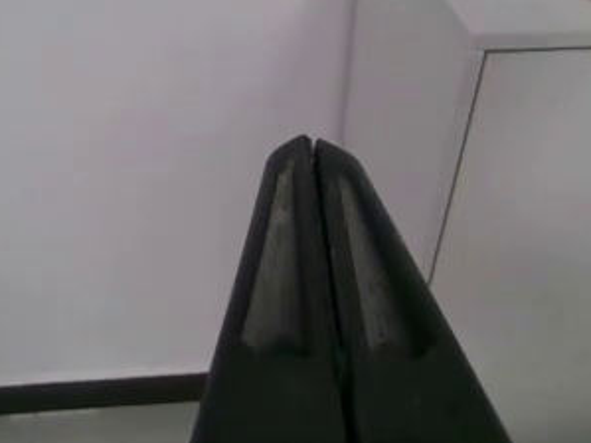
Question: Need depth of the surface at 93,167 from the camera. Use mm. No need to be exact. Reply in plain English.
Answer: The camera is 623 millimeters from the surface at 93,167.

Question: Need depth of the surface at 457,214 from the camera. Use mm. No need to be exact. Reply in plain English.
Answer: The camera is 392 millimeters from the surface at 457,214.

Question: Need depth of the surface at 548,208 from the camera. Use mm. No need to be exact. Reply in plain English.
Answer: The camera is 398 millimeters from the surface at 548,208.

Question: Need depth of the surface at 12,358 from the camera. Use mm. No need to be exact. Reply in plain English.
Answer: The camera is 819 millimeters from the surface at 12,358.

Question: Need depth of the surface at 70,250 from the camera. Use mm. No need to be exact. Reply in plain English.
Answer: The camera is 697 millimeters from the surface at 70,250.

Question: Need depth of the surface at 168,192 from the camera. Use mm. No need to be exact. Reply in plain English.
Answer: The camera is 657 millimeters from the surface at 168,192.

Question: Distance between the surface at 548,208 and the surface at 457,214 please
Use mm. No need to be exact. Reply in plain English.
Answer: Approximately 57 millimeters.

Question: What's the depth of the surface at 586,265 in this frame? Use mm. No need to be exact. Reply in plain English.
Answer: That's 440 millimeters.

